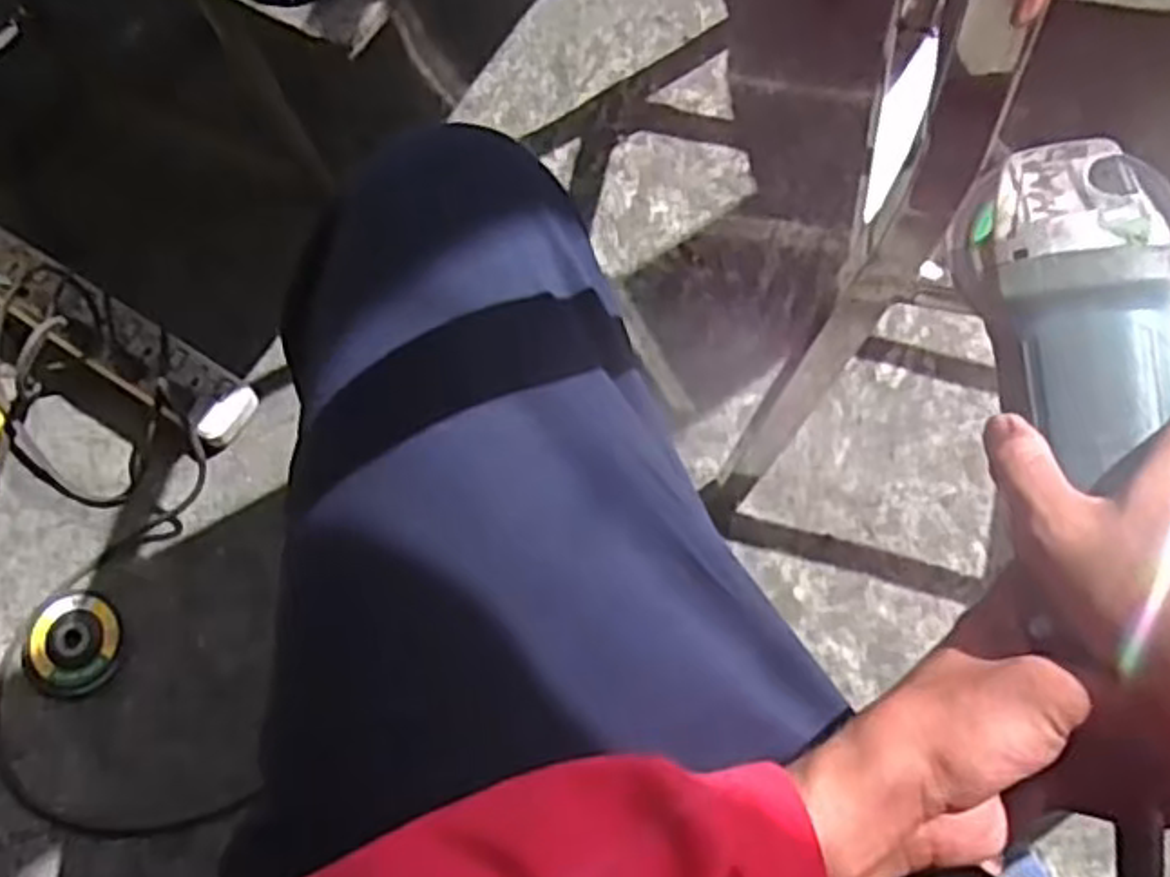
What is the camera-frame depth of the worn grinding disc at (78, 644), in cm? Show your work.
Edges: (72, 591), (71, 700)
True size across the view ≈ 9.3 cm
Size in the image = √((72 − 71)² + (700 − 591)²) = 109 px
Focal length ≈ 1040 px
Distance = focal length × true size / size in the image = 1040 × 9.3 / 109 = 88.7 cm
